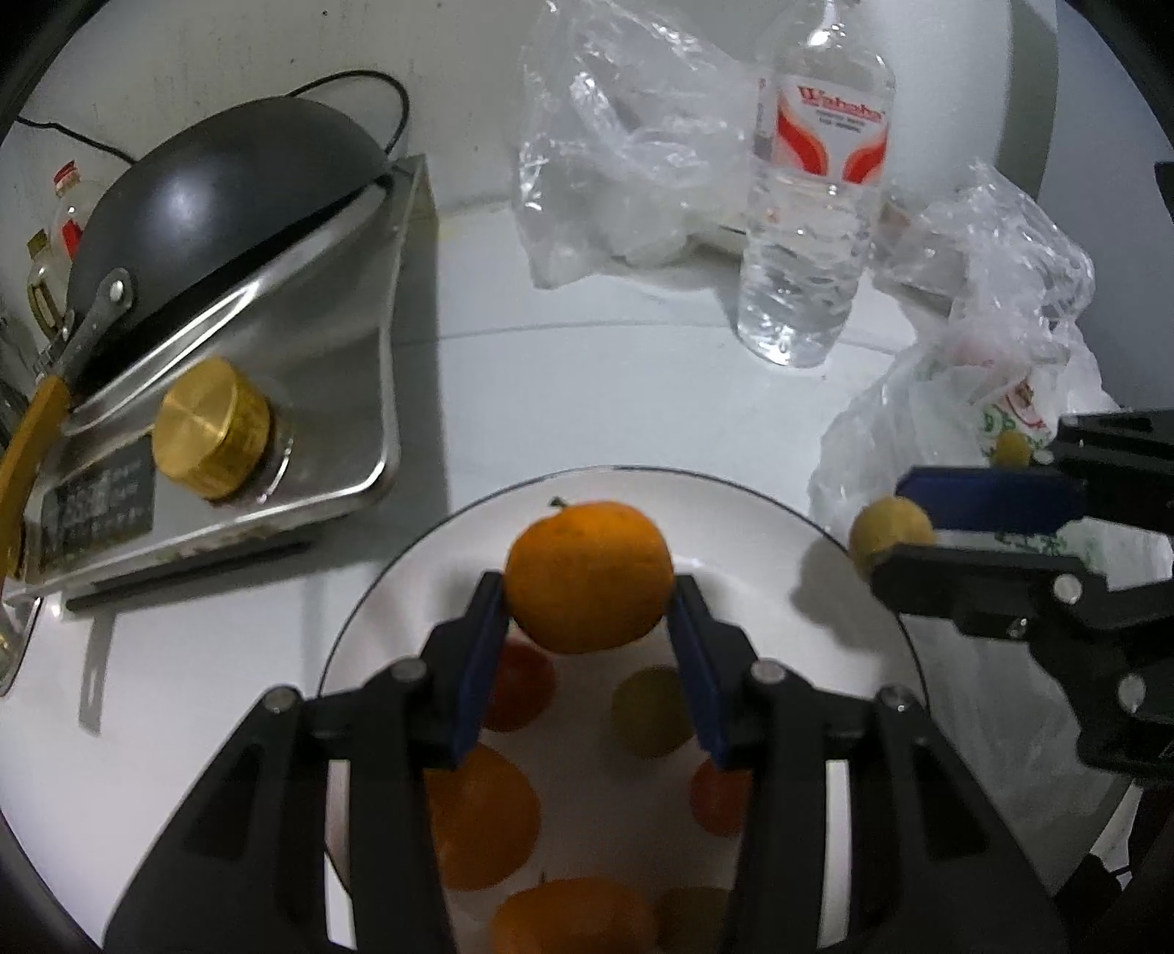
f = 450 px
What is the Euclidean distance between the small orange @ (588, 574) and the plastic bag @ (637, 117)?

9.6 in.

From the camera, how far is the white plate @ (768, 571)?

5.3 in.

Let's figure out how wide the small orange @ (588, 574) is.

1.6 in.

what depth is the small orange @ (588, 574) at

3.9 in.

